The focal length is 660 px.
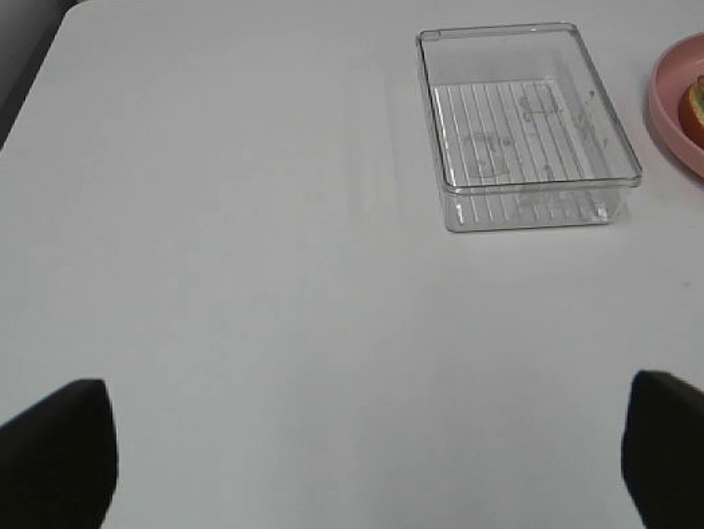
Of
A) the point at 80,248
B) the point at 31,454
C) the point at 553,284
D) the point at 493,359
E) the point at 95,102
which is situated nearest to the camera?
the point at 31,454

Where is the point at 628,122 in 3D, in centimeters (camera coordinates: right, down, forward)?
(22.8, -11.7, 54.0)

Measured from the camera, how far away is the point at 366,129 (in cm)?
54.5

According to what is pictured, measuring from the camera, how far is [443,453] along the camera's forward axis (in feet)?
1.21

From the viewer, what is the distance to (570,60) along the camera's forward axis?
1.777ft

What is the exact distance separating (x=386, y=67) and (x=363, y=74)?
0.02 metres

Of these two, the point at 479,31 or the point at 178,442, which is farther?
the point at 479,31

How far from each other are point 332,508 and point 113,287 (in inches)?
8.29

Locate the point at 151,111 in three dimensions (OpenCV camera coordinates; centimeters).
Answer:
(-17.0, -13.0, 56.4)

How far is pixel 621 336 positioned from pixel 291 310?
209mm

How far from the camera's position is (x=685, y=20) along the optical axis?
631mm

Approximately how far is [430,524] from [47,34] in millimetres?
626

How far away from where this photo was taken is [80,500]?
0.11m

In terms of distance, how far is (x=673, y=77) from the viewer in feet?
1.83

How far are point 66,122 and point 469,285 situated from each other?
1.190ft

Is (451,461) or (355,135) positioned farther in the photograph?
(355,135)

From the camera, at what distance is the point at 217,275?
45.2 cm

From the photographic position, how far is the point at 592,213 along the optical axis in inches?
18.32

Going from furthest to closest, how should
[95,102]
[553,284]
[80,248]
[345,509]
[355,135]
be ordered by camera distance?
[95,102] → [355,135] → [80,248] → [553,284] → [345,509]

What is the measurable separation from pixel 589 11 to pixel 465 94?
188mm

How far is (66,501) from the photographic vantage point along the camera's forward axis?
104 mm

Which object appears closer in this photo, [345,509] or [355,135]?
[345,509]

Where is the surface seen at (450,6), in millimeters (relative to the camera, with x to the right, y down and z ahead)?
(99, -261, 660)
